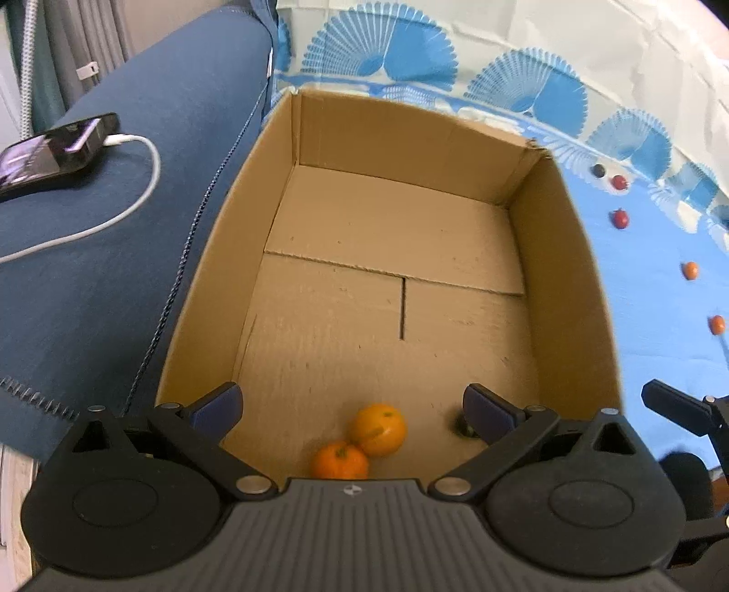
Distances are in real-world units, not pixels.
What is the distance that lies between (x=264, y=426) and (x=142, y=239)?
17.4cm

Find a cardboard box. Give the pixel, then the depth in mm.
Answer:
(569, 255), 258 mm

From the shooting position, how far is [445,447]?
0.811ft

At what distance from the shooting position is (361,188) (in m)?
0.363

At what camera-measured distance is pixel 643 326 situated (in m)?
0.354

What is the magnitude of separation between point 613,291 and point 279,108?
18.72 inches

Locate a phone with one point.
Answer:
[50,152]

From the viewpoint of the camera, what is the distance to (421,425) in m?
0.256

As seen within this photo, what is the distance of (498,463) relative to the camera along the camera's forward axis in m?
0.066

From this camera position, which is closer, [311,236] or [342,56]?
[311,236]

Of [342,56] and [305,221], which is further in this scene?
[342,56]

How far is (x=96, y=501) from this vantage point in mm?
43

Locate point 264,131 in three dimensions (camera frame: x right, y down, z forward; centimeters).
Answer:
(-7.4, -14.1, 24.4)

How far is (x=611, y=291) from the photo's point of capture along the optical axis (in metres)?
0.376

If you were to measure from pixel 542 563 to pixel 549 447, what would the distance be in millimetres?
51

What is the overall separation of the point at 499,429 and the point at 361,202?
29.6cm

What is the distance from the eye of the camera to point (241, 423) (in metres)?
0.236

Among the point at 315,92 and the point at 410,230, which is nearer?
the point at 315,92

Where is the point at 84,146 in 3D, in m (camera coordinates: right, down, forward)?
(-0.201, -0.117, 0.170)
